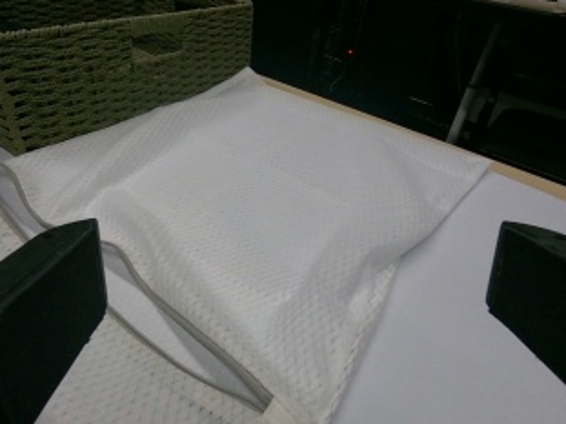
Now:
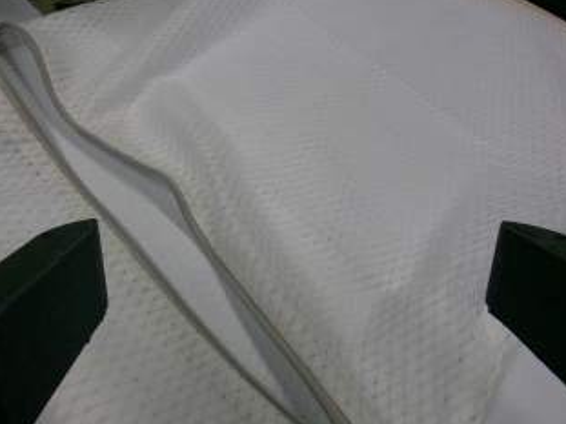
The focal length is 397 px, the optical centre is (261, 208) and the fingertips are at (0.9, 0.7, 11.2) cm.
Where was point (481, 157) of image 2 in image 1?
[343, 211]
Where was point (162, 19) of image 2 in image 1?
[108, 150]
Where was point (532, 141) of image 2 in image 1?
[377, 198]
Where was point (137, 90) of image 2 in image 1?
[90, 196]
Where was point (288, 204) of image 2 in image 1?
[207, 257]
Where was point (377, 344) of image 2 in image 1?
[277, 334]
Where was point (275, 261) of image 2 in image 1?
[199, 292]
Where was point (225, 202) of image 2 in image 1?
[159, 259]
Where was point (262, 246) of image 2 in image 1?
[189, 284]
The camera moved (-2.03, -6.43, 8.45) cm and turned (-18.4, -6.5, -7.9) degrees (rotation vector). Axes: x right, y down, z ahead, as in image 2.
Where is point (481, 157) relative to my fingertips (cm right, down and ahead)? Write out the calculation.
Match in image 1: (343, 211)
Lens distortion: small
Corrected for the turn = (343, 211) rotated by (18.4, 6.5, 7.9) degrees = (405, 93)
Disparity in x = 405 - 481 = -76 px
Pixels from centre = 405 - 261 = 144 px
Depth = (focal length · move right - pixels from centre · move ahead) / disparity = (397 · (-2.03) - 144 · 8.45) / (-76) = (-805.91 - 1216.8) / (-76) = -2022.71 / (-76) = 26.6 cm
Right of the camera = (x - centre x) · depth / focal length = (481 - 261) · 26.6 / 397 = 14.7 cm
Down from the camera = (y - centre y) · depth / focal length = (157 - 208) · 26.6 / 397 = -3.4 cm
Offset = (right, down, depth) - fingertips = (14.7, -3.4, 26.6) - (0.9, 0.7, 11.2) = (13.8, -4.1, 15.4) cm
If I closed now, would that point be between the fingertips? no
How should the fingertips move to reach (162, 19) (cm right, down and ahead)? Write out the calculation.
Match in image 1: (108, 150)
Lens distortion: small
Corrected for the turn = (108, 150) rotated by (18.4, 6.5, 7.9) degrees = (163, -6)
Disparity in y = -6 - 19 = -25 px
Pixels from centre = -6 - 208 = -214 px
Depth = (focal length · move down - pixels from centre · move ahead) / disparity = (397 · (-6.43) - (-214) · 8.45) / (-25) = (-2552.71 - (-1808.3)) / (-25) = -744.41 / (-25) = 29.8 cm
Right of the camera ≈ -7.5 cm
Down from the camera ≈ -14.4 cm
Offset = (right, down, depth) - fingertips = (-7.5, -14.4, 29.8) - (0.9, 0.7, 11.2) = (-8.4, -15.1, 18.6) cm
If I closed now, would that point be between the fingertips? no
